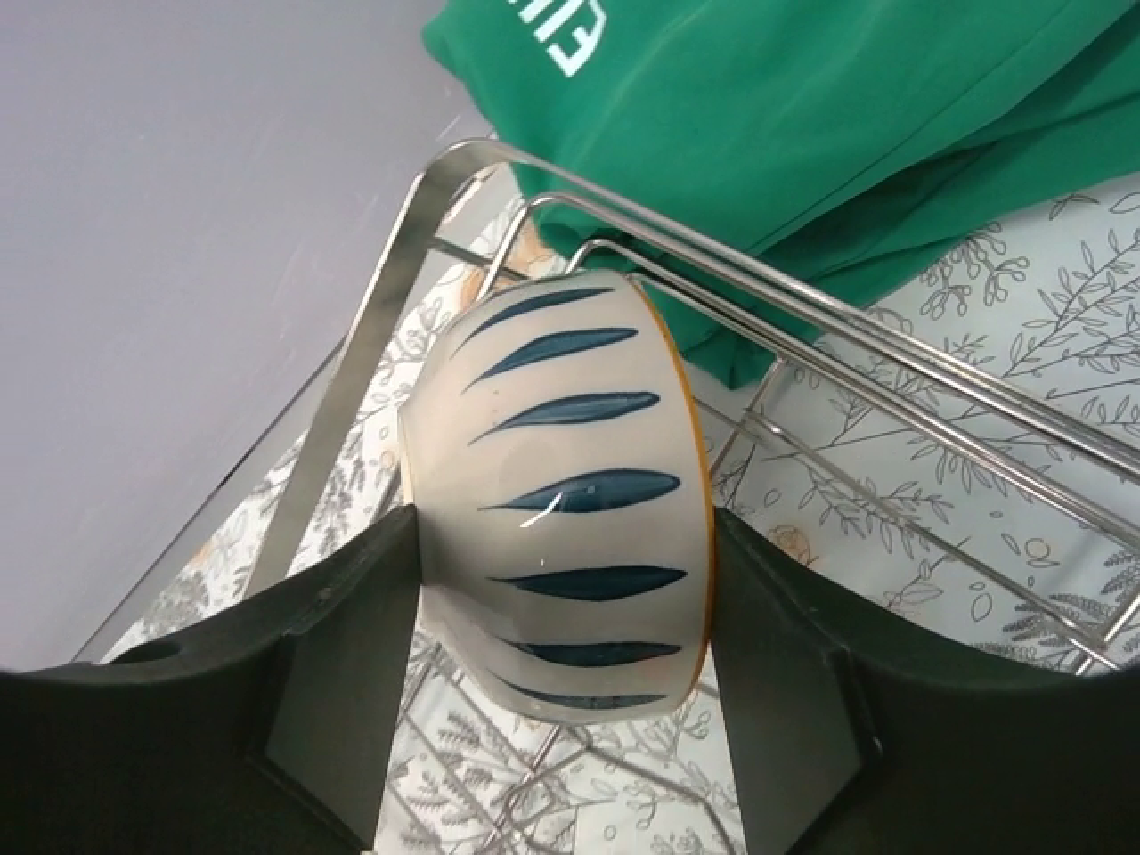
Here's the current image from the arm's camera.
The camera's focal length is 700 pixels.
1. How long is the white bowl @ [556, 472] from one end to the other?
Approx. 92 mm.
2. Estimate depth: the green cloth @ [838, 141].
Approx. 163 mm.
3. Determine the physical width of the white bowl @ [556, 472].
Approx. 55 mm.
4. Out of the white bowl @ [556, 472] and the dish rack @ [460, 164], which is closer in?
The white bowl.
